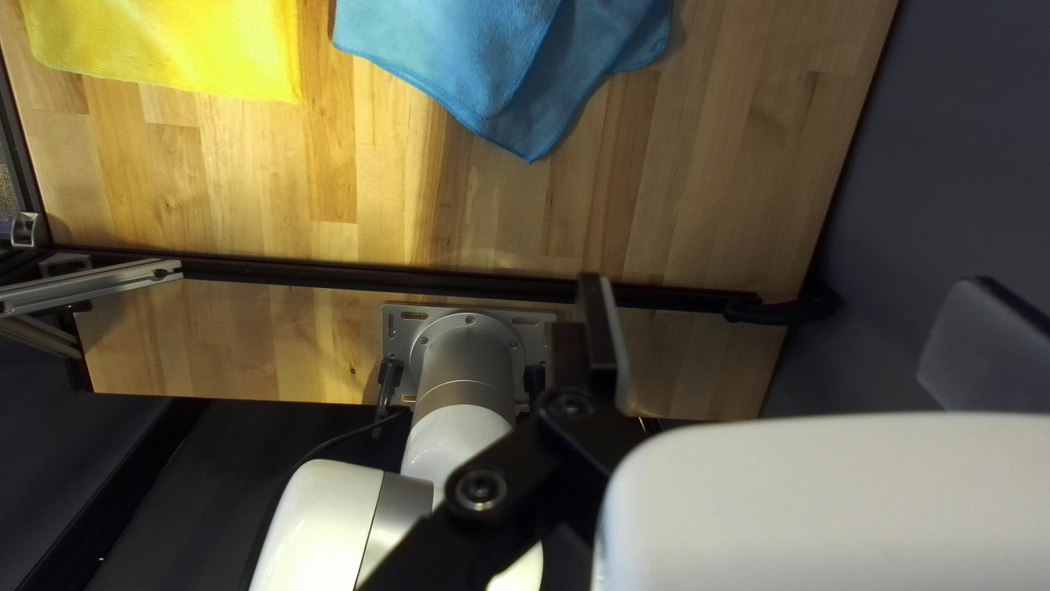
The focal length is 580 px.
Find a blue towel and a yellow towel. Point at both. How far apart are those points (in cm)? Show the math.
Blue towel: at (508, 58), depth ≈ 49.2 cm
Yellow towel: at (202, 46), depth ≈ 48.9 cm
Gap in the image plane ≈ 25.9 cm
Depth gap = 49.2 - 48.9 = 0.3 cm
Straight-line distance = √(gap in the image plane² + depth gap²) = √(25.9² + 0.3²) = 25.9 cm
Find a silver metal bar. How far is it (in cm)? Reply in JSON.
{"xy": [41, 294], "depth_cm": 47.9}
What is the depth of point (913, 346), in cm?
47.6
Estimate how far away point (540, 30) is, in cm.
48.2
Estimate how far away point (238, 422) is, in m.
1.033
